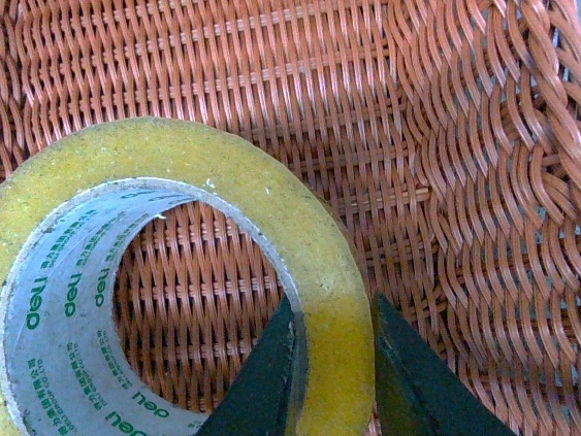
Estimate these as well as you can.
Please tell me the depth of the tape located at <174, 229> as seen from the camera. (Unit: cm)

16.8 cm.

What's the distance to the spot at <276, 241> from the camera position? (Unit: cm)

9.3 cm.

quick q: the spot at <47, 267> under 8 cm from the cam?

No.

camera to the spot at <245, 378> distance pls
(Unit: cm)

7.0 cm.

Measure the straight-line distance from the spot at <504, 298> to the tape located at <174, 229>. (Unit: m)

0.124 m.

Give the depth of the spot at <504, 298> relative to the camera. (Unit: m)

0.135 m.

